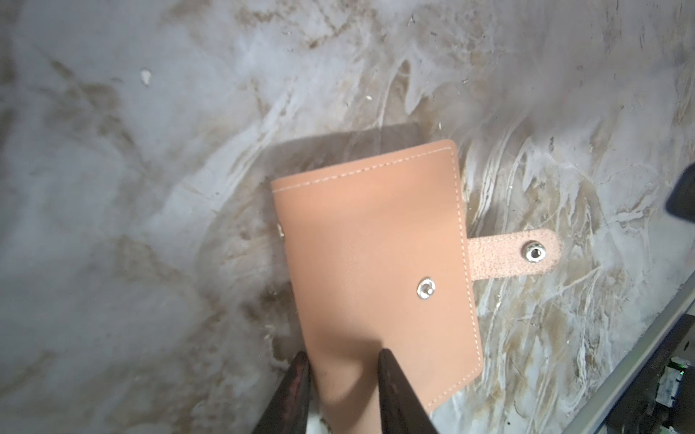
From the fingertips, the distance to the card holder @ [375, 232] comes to 50 mm.
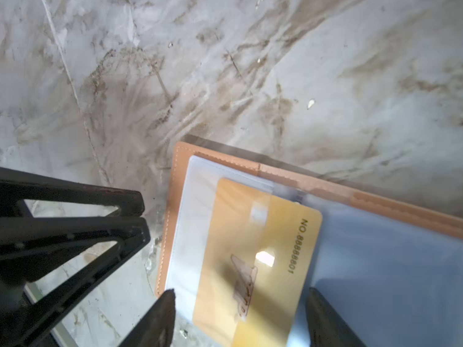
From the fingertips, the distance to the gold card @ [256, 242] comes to 25 mm.
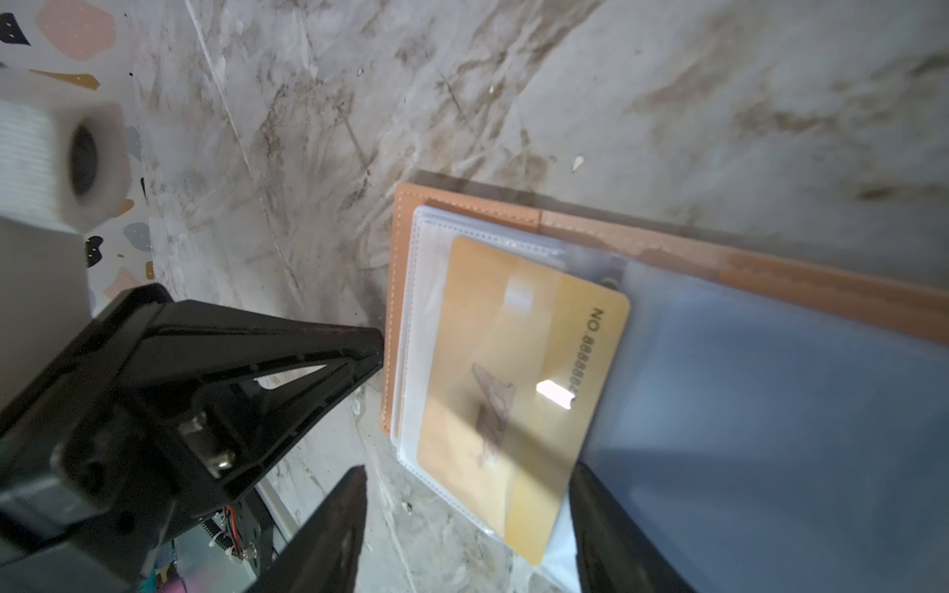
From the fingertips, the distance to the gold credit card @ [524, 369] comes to 34 mm.
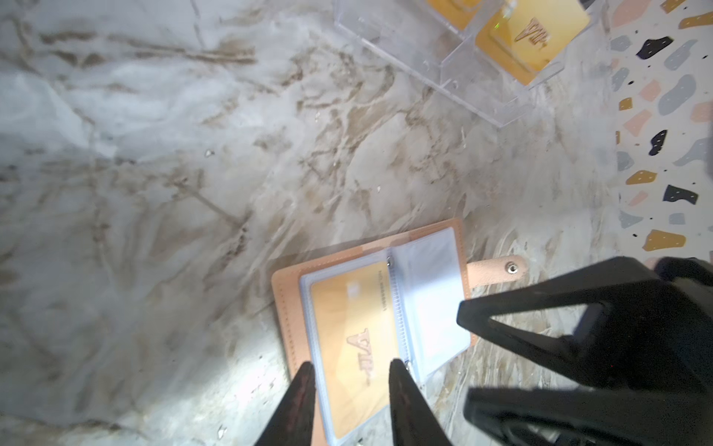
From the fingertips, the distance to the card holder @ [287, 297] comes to 54 mm.
